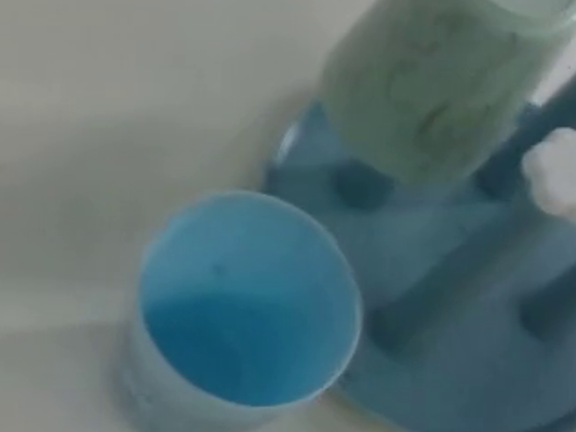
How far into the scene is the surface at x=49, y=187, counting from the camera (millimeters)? 478 millimeters
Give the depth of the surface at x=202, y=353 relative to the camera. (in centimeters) 44.3 centimeters
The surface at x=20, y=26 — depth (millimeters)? 517 millimeters
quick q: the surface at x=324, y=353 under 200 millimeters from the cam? nope
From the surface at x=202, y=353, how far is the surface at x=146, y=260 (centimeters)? 8.0 centimeters
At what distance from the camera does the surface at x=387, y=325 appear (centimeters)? 47.3 centimeters
